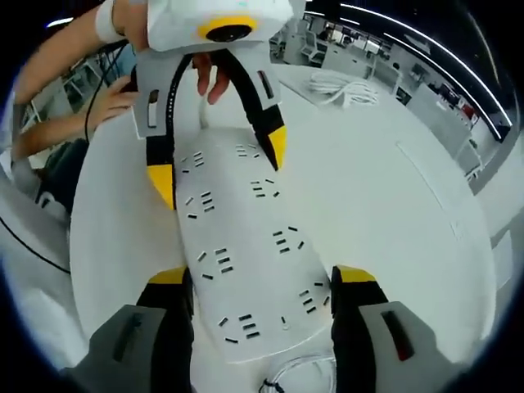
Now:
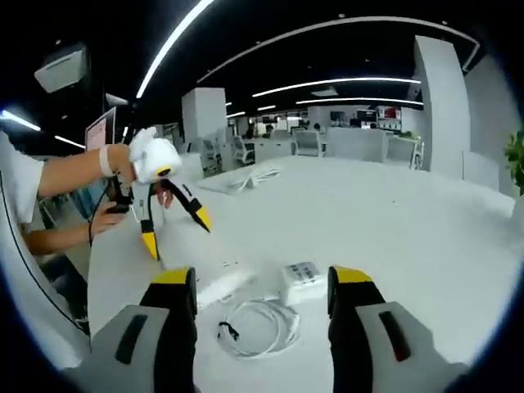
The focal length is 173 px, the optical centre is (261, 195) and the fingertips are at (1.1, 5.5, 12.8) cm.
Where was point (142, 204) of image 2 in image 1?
[155, 99]
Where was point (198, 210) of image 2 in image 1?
[274, 131]
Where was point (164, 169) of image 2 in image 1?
[228, 25]
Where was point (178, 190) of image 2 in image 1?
[246, 79]
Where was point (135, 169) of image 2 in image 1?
[148, 23]
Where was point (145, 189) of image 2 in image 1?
[167, 67]
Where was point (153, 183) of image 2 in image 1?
[191, 55]
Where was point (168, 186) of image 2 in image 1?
[225, 65]
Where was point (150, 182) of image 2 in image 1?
[182, 52]
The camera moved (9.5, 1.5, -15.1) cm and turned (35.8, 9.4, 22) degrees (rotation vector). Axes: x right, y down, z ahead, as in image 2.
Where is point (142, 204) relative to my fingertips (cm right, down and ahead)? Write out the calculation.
Match in image 1: (155, 99)
Lens distortion: too large to triangulate
Estimated depth: about 22.5 cm
Right of the camera: about -18.8 cm
Down from the camera: about 1.3 cm
From the fingertips = (right, down, depth) - fingertips = (-18.8, 1.3, 22.5) - (1.1, 5.5, 12.8) = (-19.9, -4.2, 9.7) cm
Is that point where the fingertips would close? no
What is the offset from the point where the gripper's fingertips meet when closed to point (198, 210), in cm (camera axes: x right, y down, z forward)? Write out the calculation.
Match in image 1: (274, 131)
Lens distortion: small
With the camera's turn undone = (274, 131) rotated by (-35.8, -9.4, -22) degrees = (242, 246)
Shift in x = 242 - 198 = 44 px
Pixels from centre = 242 - 261 = -19 px
Depth = (focal length * move right - pixels from centre * move ahead) / shift = (173 * 9.5 - (-19) * (-15.1)) / 44 = (1643.5 - 286.9) / 44 = 1356.6 / 44 = 30.8 cm
Right of the camera: about -11.8 cm
Down from the camera: about 2.7 cm
From the fingertips = (right, down, depth) - fingertips = (-11.8, 2.7, 30.8) - (1.1, 5.5, 12.8) = (-12.9, -2.8, 18.0) cm
Is that point where the fingertips would close? no
